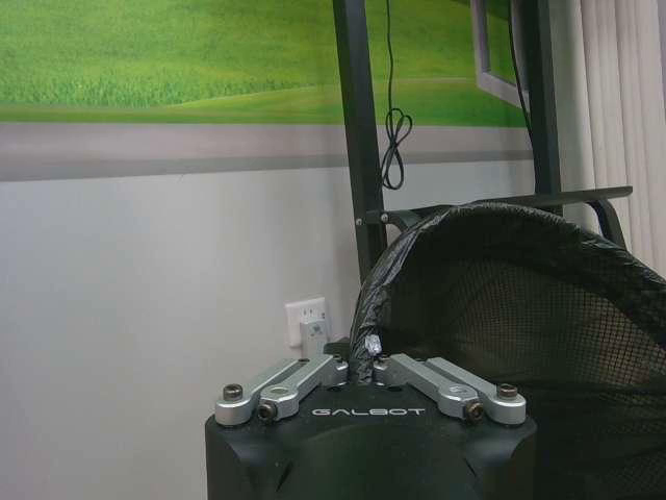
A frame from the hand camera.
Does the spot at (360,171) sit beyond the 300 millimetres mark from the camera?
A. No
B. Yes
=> B. Yes
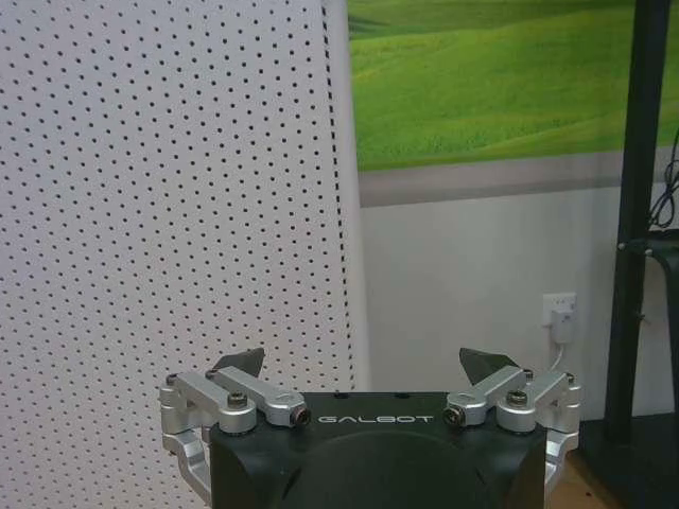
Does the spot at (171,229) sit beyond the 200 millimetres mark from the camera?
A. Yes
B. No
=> A. Yes
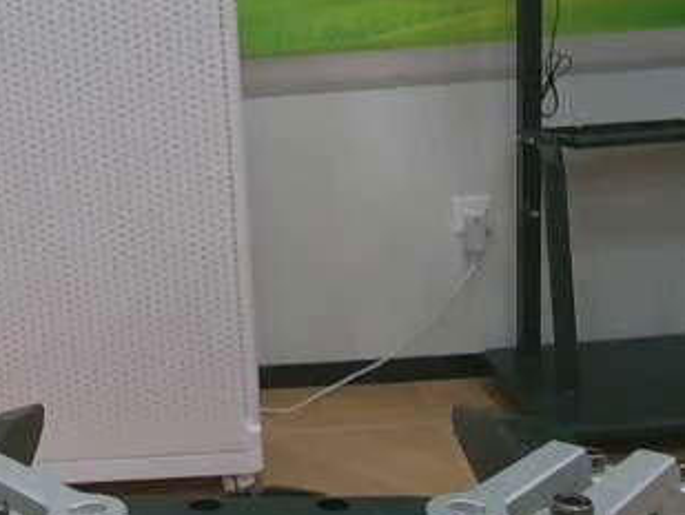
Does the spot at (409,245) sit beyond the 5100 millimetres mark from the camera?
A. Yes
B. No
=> B. No
